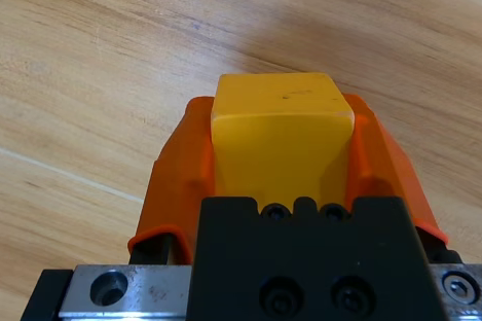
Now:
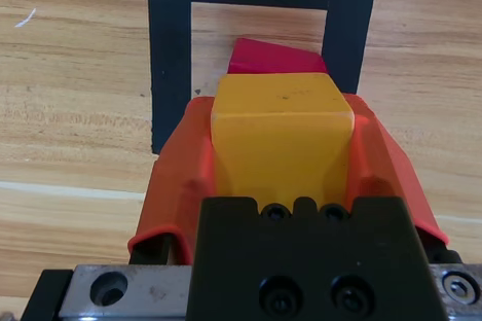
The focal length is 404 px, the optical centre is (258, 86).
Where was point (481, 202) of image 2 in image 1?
[101, 164]
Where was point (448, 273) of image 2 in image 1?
on the gripper
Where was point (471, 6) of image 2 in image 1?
out of view
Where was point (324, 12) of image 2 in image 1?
out of view
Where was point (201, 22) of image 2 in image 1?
out of view
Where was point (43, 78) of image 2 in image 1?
out of view
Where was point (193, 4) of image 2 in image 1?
out of view
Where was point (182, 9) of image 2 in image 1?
out of view
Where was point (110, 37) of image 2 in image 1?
out of view
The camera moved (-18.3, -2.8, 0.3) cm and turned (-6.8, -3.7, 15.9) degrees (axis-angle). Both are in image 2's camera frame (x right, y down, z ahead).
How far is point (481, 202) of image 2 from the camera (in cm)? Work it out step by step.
Match in image 1: (101, 164)
Lens distortion: small
Corrected for the turn = (101, 164) rotated by (6.8, 3.7, -15.9) degrees = (153, 149)
Disparity in x = 153 - 481 = -328 px
Pixels from centre = 153 - 258 = -105 px
Depth = (focal length · move right - pixels from centre · move ahead) / disparity = (404 · (-18.3) - (-105) · 0.3) / (-328) = (-7393.2 - (-31.5)) / (-328) = -7361.7 / (-328) = 22.4 cm
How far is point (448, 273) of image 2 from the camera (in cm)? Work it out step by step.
Match in image 1: it moves with the camera, so can't triangulate
Depth by eye ≈ 7.9 cm
